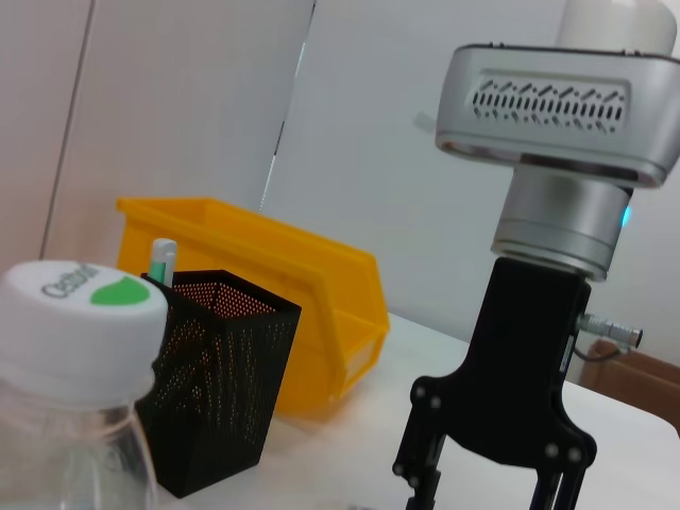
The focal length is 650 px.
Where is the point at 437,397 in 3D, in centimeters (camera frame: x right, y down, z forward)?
(4.9, 6.6, 30.5)

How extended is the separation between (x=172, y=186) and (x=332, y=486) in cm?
42.3

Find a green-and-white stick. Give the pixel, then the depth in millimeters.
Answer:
(163, 260), 386 millimeters

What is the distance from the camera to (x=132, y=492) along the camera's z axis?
140mm

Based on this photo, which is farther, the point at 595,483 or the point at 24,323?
the point at 595,483

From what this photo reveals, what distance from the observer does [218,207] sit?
0.634 m

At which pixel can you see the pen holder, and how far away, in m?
(218, 372), 0.356 m

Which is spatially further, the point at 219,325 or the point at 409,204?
the point at 409,204

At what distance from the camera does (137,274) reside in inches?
20.55

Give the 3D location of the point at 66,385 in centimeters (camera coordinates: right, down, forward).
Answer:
(-4.8, 2.3, 11.9)

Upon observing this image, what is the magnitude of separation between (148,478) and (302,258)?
46.5 cm

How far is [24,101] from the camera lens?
50.0 centimetres

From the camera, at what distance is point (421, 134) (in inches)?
35.30

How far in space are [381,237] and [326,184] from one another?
113 millimetres

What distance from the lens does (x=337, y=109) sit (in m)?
0.930

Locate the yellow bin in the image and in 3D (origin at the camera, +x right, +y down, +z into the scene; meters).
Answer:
[299, 276], at (-0.025, 0.014, 0.471)

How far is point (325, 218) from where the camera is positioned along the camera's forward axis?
3.125 feet

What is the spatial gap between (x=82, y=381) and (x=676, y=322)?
283.1 centimetres

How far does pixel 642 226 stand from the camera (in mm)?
2554

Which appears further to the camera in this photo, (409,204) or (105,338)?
(409,204)
